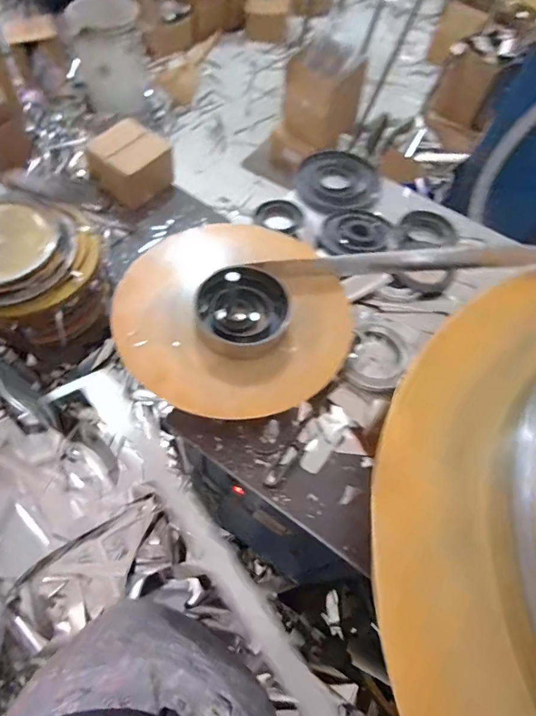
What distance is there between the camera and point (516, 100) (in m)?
1.509

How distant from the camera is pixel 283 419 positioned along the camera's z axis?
2.268ft

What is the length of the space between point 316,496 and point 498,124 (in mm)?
1526

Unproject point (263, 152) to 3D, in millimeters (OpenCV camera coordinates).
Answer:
(-30, -944, 2057)

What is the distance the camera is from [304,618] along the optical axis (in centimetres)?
117.4

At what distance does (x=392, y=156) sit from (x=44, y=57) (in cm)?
179.3

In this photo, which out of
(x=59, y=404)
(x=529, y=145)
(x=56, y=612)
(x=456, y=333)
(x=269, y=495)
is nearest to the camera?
(x=269, y=495)

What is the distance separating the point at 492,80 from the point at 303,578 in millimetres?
2121

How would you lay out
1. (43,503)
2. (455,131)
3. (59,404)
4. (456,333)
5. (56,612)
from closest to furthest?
(456,333), (56,612), (43,503), (59,404), (455,131)

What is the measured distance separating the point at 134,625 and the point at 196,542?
24.81 inches

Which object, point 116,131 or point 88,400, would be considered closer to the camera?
point 88,400

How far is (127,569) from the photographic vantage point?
1.174 metres

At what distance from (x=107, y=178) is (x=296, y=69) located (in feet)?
2.897

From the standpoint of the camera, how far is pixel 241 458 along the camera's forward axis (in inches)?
26.11

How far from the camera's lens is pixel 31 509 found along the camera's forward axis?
48.94 inches

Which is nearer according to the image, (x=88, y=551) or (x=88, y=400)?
(x=88, y=551)

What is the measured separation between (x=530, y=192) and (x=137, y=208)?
1.435 m

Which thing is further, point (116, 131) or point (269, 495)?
point (116, 131)

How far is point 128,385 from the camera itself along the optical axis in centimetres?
147.2

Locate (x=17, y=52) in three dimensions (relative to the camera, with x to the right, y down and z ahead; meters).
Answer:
(-1.224, -1.473, 2.066)

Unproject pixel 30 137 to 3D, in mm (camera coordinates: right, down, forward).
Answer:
(-1182, -1085, 2081)

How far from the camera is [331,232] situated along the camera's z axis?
90.2cm

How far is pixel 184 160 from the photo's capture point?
6.854 ft
